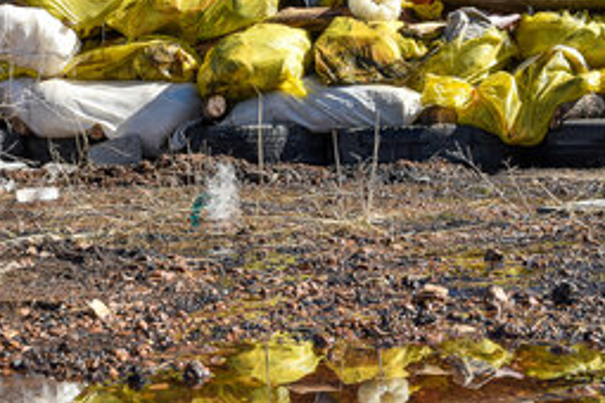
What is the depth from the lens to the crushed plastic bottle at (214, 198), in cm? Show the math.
Opposite edges: (217, 163), (217, 226)
Real span across the view ~ 27.8 cm
Span in the image = 226 - 163 = 63 px
Focal length ~ 920 px
Depth = focal length * real span / span in the image = 920 * 27.8 / 63 = 406.0 cm
